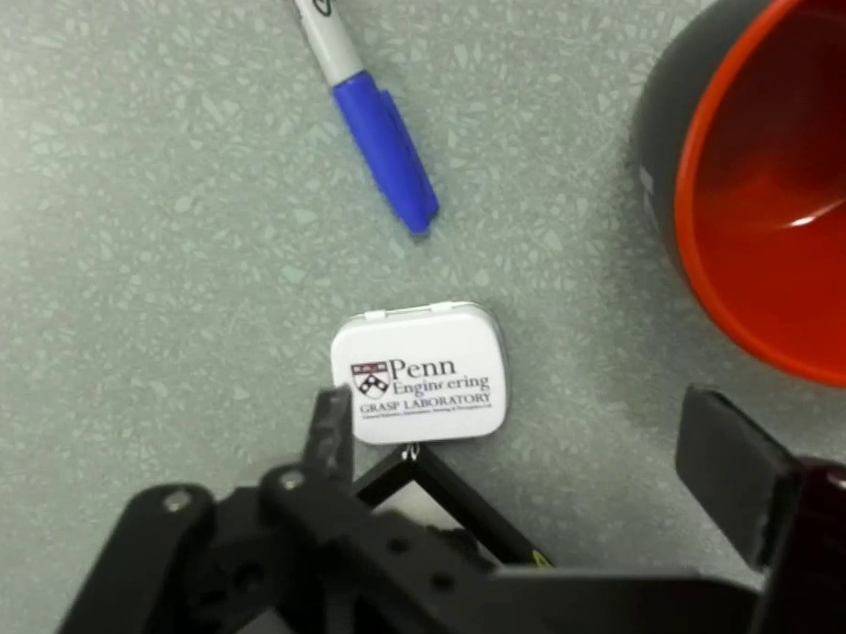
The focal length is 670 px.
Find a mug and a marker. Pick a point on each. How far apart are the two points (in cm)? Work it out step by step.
Mug: at (800, 131), depth ≈ 19.2 cm
Marker: at (371, 113), depth ≈ 20.1 cm
Offset in the image plane ≈ 12.3 cm
Depth offset = 20.1 − 19.2 = 0.9 cm
Distance = √(offset in the image plane² + depth offset²) = √(12.3² + 0.9²) = 12.3 cm
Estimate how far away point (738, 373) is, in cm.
23.3
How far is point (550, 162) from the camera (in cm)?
21.2
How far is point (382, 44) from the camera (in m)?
0.204
